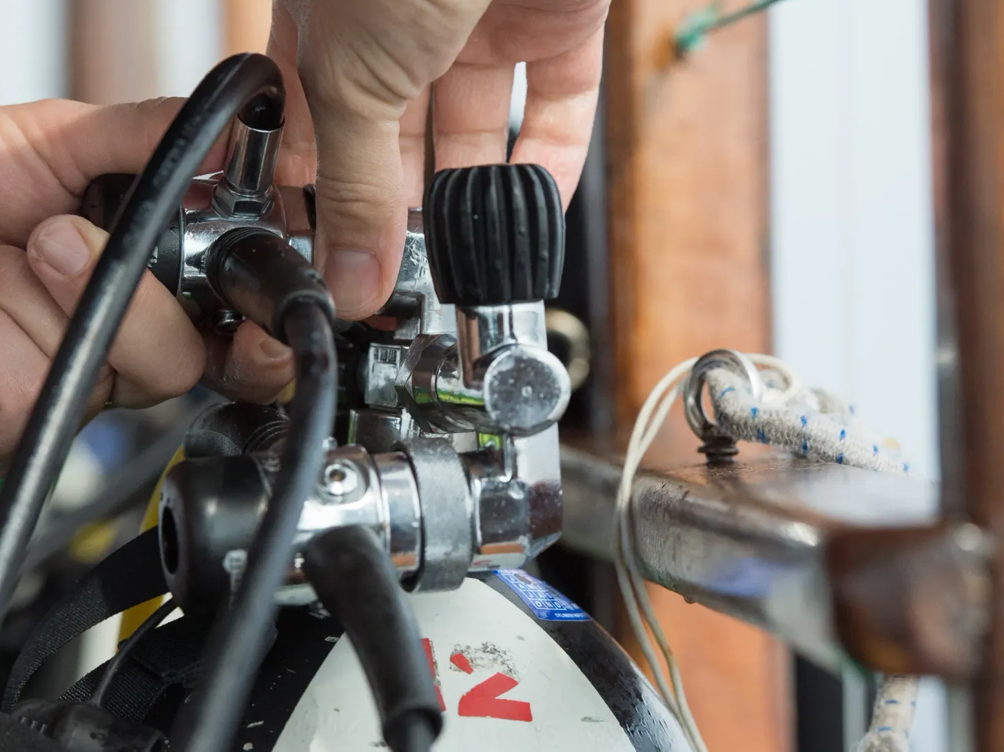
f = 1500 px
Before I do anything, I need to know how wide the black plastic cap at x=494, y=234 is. 4.4 centimeters
